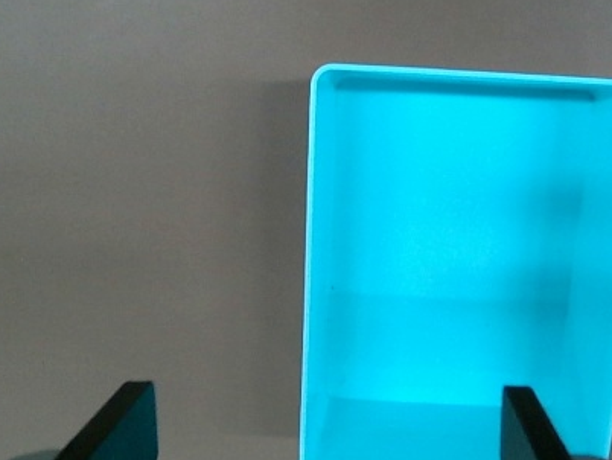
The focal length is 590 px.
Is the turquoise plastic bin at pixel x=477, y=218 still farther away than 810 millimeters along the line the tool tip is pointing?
Nope.
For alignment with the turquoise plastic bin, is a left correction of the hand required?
Nope.
